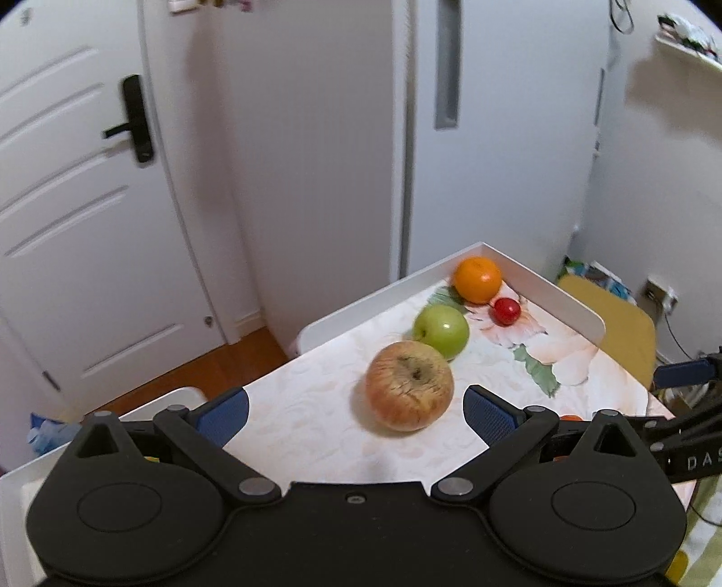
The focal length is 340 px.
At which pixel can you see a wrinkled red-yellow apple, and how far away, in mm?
(408, 385), 233 mm

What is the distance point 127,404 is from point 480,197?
1399mm

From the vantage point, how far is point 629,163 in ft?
2.670

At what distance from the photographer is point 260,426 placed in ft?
0.884

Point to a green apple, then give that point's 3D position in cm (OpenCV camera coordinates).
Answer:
[441, 329], at (7.5, 1.5, 29.5)

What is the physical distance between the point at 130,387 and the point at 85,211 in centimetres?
74.5

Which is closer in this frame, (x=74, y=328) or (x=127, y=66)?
(x=127, y=66)

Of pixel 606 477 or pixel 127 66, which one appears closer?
pixel 606 477

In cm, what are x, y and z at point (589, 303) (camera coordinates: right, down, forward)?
(70.6, -2.7, 85.1)

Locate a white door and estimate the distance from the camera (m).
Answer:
(90, 203), 0.725 m

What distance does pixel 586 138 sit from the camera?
71.7cm

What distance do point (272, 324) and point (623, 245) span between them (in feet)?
4.705

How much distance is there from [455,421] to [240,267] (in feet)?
3.591

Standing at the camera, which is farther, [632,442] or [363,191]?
[363,191]

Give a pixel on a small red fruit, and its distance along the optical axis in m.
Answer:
(507,309), 0.344 m

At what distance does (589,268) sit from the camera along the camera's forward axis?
3.425ft

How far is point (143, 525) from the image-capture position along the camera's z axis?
0.137ft

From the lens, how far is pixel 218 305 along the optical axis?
4.019 ft

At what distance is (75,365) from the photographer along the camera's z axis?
0.921 m

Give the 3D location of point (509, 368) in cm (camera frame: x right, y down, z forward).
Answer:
(15.2, 5.6, 30.9)

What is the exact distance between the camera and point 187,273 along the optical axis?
107.1 cm
